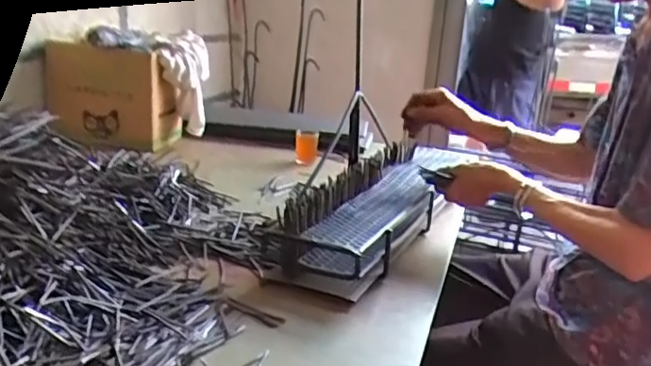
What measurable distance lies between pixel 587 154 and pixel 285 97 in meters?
1.386

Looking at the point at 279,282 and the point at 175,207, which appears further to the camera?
the point at 175,207

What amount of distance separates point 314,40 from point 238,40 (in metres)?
0.429

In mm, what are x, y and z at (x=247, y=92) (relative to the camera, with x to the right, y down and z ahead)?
(-319, -369, 2434)

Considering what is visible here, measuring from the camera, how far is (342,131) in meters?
1.366

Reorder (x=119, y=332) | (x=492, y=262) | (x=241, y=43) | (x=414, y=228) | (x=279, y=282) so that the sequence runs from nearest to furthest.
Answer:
1. (x=119, y=332)
2. (x=279, y=282)
3. (x=414, y=228)
4. (x=492, y=262)
5. (x=241, y=43)

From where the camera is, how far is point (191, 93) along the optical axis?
152.0 centimetres

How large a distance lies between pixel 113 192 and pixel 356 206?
1.295 feet

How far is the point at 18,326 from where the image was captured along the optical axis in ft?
2.045

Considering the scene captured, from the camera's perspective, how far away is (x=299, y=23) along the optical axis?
2.114m

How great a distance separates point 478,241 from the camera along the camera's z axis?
2649mm

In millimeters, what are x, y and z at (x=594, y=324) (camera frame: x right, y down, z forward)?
(355, 186, 783)

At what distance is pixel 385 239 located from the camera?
868 millimetres

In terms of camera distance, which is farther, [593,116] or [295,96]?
[295,96]

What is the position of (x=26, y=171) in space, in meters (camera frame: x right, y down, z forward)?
(-0.346, -0.014, 0.689)

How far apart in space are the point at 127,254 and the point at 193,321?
0.197m

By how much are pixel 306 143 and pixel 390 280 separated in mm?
669

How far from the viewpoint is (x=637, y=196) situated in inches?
30.12

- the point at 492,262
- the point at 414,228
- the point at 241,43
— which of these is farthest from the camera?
the point at 241,43

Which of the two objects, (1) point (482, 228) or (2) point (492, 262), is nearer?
(2) point (492, 262)

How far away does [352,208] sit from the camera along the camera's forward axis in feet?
3.094

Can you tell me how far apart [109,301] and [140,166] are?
0.442 meters

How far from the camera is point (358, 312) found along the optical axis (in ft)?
2.531
